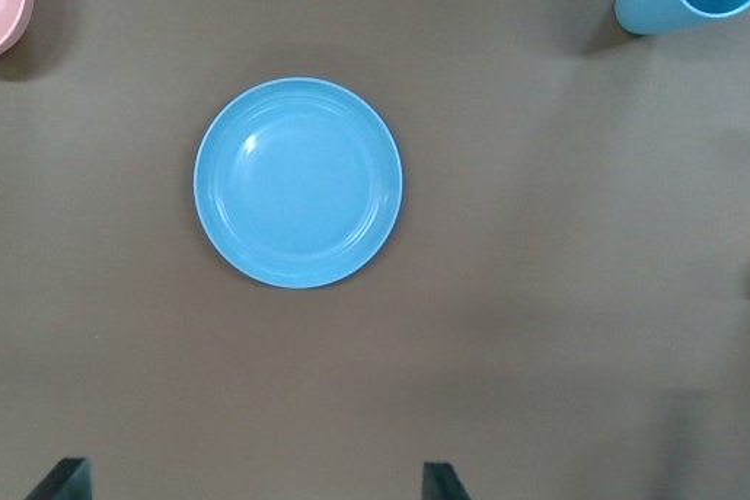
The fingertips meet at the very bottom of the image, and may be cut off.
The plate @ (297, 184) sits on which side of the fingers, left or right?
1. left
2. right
2.
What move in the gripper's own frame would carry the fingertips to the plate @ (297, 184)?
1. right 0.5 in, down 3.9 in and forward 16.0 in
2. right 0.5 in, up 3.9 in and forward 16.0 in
2.
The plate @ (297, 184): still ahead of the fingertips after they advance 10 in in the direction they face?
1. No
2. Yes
2.
